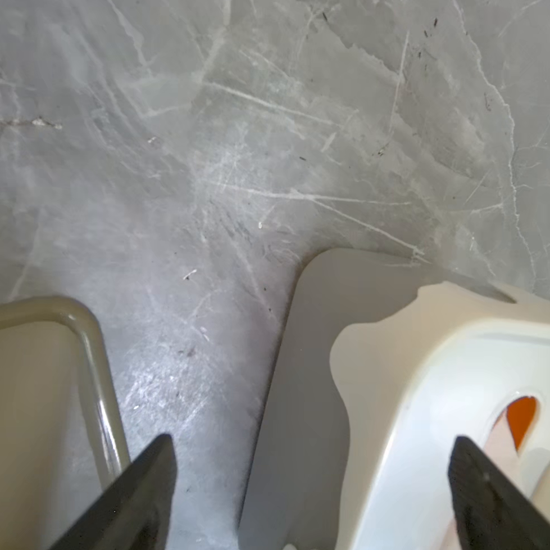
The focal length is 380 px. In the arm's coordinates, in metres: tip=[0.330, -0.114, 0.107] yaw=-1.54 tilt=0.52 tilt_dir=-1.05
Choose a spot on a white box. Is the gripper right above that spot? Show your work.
White box: pixel (435, 360)
Where the gripper would land: (211, 309)
Error right in the picture ≈ 0.050 m
Error up in the picture ≈ 0.008 m (measured in the arm's xy plane; from this camera angle, the point appears below the landing spot)
Picture right, in the arm's axes = (cos(yaw), sin(yaw)) = (cos(-1.54), sin(-1.54)) = (0.031, -1.000)
Picture up, in the arm's axes = (-sin(yaw), cos(yaw)) = (1.000, 0.031)
Move = error right * picture right + error up * picture up = 0.050 * (0.031, -1.000) + 0.008 * (1.000, 0.031) = (0.010, -0.050) m
Target = tip + move = (0.330, -0.114) + (0.010, -0.050) = (0.340, -0.164) m
Distance to move = sqrt(0.010^2 + (-0.050)^2) = 0.051 m
Lined up (within 0.02 m)? 0.051 >= 0.02, so no
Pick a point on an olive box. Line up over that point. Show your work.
Olive box: pixel (83, 326)
Where the gripper would land: (211, 309)
Error right in the picture ≈ -0.055 m
Error up in the picture ≈ 0.003 m
Picture right, in the arm's axes = (cos(yaw), sin(yaw)) = (cos(-1.54), sin(-1.54)) = (0.031, -1.000)
Picture up, in the arm's axes = (-sin(yaw), cos(yaw)) = (1.000, 0.031)
Move = error right * picture right + error up * picture up = -0.055 * (0.031, -1.000) + 0.003 * (1.000, 0.031) = (0.001, 0.055) m
Target = tip + move = (0.330, -0.114) + (0.001, 0.055) = (0.331, -0.059) m
Distance to move = sqrt(0.001^2 + 0.055^2) = 0.055 m
Already lined up (within 0.02 m)? 0.055 >= 0.02, so no
